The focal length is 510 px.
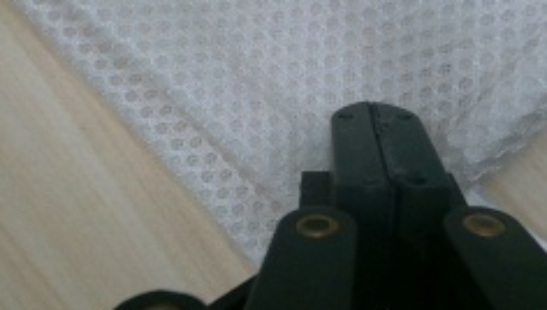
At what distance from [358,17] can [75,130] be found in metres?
0.072

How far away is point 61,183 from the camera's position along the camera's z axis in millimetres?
125

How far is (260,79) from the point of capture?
4.51 inches

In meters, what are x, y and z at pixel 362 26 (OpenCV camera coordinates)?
(0.020, -0.029, 0.110)

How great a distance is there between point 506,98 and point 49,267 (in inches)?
4.28

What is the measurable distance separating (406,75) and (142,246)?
0.071m

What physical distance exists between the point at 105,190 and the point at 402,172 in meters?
0.079

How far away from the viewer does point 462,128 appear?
97mm

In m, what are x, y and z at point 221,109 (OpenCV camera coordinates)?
(-0.011, -0.010, 0.115)

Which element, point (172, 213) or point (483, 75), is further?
point (172, 213)

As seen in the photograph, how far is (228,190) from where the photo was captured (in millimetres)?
108

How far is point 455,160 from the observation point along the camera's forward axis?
0.096 m

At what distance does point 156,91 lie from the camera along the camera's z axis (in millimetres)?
118

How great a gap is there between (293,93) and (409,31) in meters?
0.028

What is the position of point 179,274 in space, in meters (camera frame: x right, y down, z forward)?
(-0.021, 0.027, 0.120)

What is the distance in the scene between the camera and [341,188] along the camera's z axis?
6.6 centimetres

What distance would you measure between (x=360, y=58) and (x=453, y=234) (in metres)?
0.055

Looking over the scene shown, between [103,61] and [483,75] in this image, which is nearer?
[483,75]

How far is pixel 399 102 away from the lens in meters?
0.101

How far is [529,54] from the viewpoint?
0.315ft
